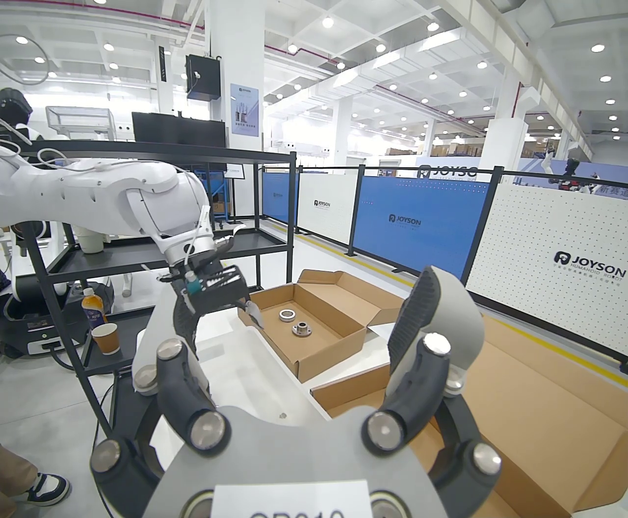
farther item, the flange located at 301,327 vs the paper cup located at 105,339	The paper cup
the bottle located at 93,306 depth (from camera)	2.6 ft
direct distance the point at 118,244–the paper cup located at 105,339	1.2 ft
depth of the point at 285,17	10.1 ft
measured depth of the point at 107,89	14.3 ft
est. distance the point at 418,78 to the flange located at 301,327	17.6 ft
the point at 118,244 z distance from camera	3.0 ft
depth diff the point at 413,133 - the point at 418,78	5.6 ft
